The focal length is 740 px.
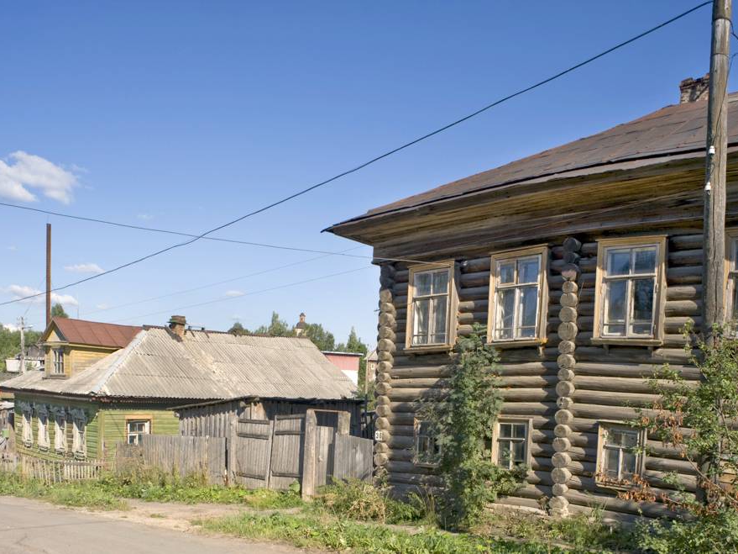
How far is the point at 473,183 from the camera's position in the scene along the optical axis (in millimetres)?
15364

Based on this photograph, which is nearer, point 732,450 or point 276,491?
point 732,450

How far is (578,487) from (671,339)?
292 centimetres

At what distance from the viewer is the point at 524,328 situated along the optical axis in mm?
13657

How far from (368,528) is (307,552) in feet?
4.73

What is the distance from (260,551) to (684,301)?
7567 mm

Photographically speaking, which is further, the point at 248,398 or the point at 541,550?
the point at 248,398

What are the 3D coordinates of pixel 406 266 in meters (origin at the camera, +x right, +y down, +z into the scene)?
(0.82, -0.22, 16.12)

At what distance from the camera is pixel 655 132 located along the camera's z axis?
43.6 ft

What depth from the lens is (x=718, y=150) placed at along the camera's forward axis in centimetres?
863

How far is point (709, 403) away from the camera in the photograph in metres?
7.77

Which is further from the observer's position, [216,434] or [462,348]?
[216,434]

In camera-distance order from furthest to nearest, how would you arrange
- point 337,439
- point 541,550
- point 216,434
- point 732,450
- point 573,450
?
1. point 216,434
2. point 337,439
3. point 573,450
4. point 541,550
5. point 732,450

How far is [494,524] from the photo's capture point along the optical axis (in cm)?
1283

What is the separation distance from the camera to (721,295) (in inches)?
330

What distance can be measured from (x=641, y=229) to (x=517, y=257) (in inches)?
98.0

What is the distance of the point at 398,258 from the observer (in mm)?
16169

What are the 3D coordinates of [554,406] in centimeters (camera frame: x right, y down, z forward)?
(327, 228, 1303)

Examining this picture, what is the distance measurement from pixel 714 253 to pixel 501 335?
20.1 feet

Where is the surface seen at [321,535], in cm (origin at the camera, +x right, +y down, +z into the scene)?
(-74, 408, 1170)

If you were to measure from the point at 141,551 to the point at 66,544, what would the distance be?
137cm

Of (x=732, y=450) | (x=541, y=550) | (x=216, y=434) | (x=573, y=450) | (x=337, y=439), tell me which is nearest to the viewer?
(x=732, y=450)

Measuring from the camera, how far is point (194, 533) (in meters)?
13.0
